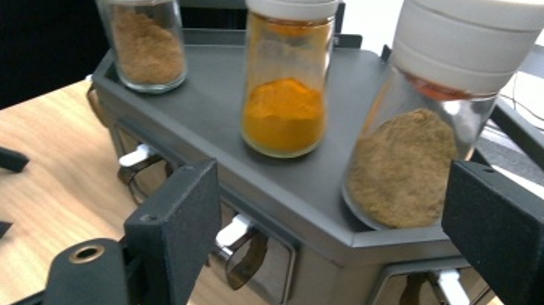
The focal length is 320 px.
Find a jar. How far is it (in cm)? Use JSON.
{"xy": [137, 6], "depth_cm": 22.9}
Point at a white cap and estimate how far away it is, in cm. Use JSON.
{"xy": [291, 0], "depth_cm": 16.5}
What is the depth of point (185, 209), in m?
0.076
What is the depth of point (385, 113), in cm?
16.0
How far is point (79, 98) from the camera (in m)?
0.473
